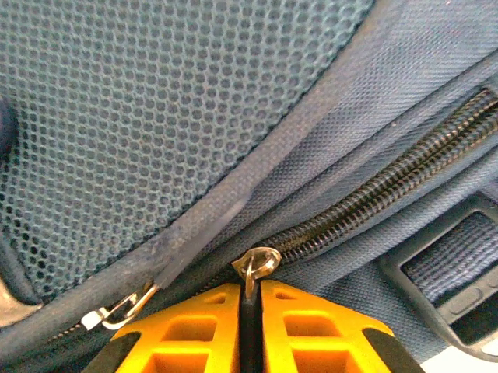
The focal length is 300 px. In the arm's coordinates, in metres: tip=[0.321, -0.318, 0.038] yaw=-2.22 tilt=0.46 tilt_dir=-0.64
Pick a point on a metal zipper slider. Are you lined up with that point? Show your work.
Metal zipper slider: pixel (258, 263)
Where the gripper would land: (248, 295)
Error right in the image ~ 0.003 m
Error up in the image ~ 0.011 m
Image right, in the arm's axes = (cos(yaw), sin(yaw)) = (cos(-2.22), sin(-2.22)) = (-0.605, -0.797)
Image up, in the arm's axes = (-sin(yaw), cos(yaw)) = (0.797, -0.605)
Move = error right * image right + error up * image up = 0.003 * (-0.605, -0.797) + 0.011 * (0.797, -0.605) = (0.007, -0.009) m
New position = tip + move = (0.321, -0.318) + (0.007, -0.009) = (0.328, -0.327) m
Distance to move = sqrt(0.007**2 + (-0.009)**2) = 0.011 m
Lined up (within 0.02 m)? 0.011 < 0.02, so yes
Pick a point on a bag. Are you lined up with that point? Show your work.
Bag: pixel (379, 120)
Where the gripper would land: (248, 295)
Error right in the image ~ 0.035 m
Error up in the image ~ 0.052 m
Image right, in the arm's axes = (cos(yaw), sin(yaw)) = (cos(-2.22), sin(-2.22)) = (-0.605, -0.797)
Image up, in the arm's axes = (-sin(yaw), cos(yaw)) = (0.797, -0.605)
Move = error right * image right + error up * image up = 0.035 * (-0.605, -0.797) + 0.052 * (0.797, -0.605) = (0.020, -0.059) m
New position = tip + move = (0.321, -0.318) + (0.020, -0.059) = (0.341, -0.377) m
Distance to move = sqrt(0.020**2 + (-0.059)**2) = 0.062 m
Lined up (within 0.02 m)? 0.062 >= 0.02, so no
